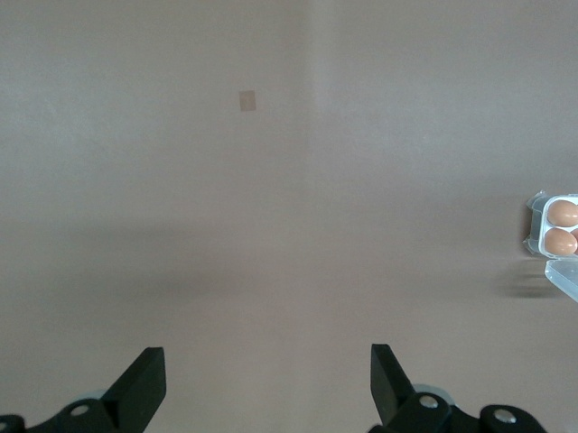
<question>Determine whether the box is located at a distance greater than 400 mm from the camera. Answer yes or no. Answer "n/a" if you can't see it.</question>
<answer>Yes</answer>
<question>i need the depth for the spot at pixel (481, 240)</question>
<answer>Roughly 580 mm</answer>
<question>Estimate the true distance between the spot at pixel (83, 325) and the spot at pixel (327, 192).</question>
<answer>Roughly 458 mm</answer>
